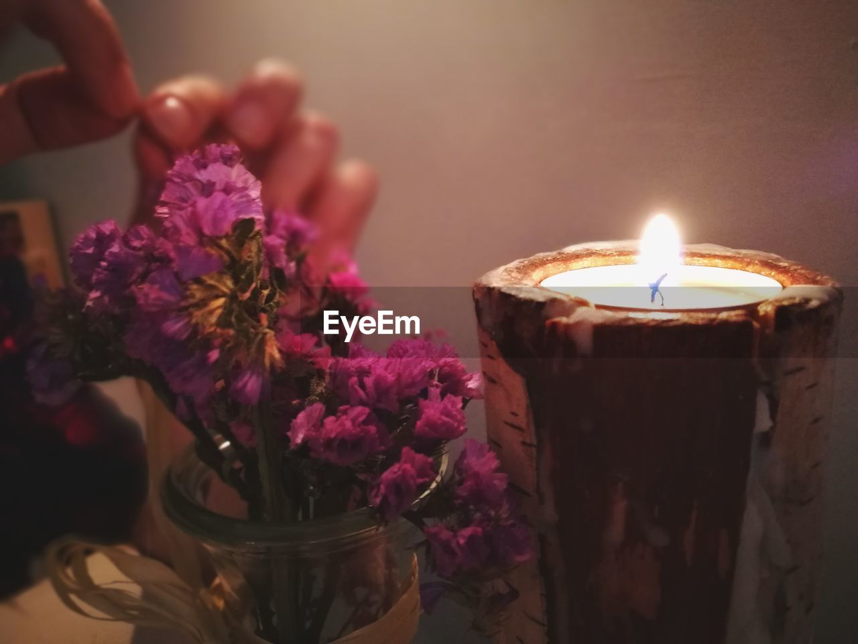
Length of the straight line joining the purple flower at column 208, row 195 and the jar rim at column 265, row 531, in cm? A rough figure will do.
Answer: 6
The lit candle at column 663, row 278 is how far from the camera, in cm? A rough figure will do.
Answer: 19
